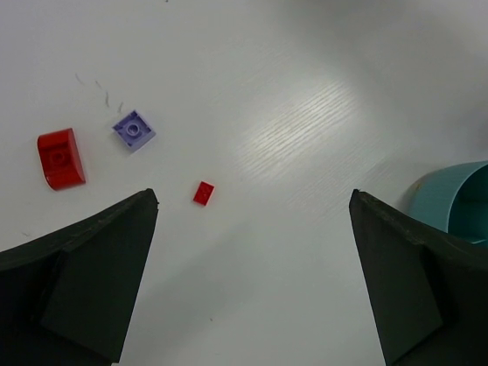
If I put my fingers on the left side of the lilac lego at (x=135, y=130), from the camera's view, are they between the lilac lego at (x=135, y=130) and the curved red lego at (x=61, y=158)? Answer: Yes
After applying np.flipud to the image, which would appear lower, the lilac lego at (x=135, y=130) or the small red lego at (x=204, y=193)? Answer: The lilac lego
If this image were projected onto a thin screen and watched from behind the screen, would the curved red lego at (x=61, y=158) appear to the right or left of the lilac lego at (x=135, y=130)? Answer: Right
